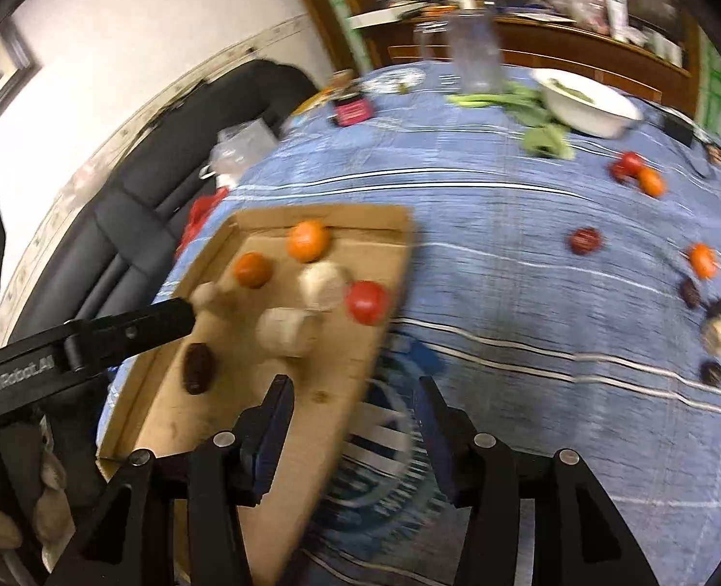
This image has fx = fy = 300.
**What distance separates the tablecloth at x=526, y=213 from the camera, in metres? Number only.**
0.216

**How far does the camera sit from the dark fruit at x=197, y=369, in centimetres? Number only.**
20.8

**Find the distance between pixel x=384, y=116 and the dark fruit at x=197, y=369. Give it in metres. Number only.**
0.405

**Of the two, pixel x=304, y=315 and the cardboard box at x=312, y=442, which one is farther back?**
pixel x=304, y=315

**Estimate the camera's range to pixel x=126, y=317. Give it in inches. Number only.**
3.8

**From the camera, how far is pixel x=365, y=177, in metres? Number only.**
0.292

